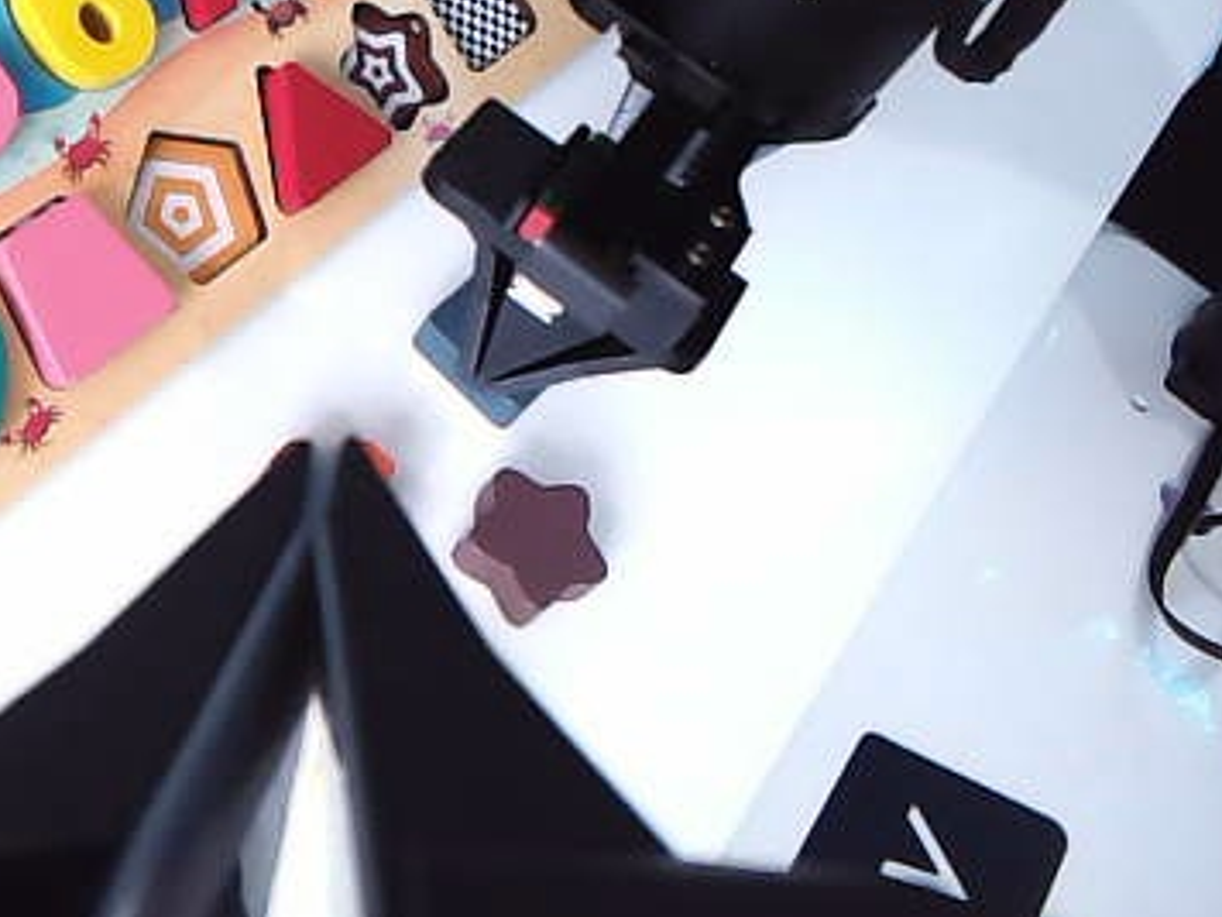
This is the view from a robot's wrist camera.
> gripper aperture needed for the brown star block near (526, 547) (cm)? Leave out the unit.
3.5
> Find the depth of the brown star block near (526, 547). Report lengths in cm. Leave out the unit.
36.2
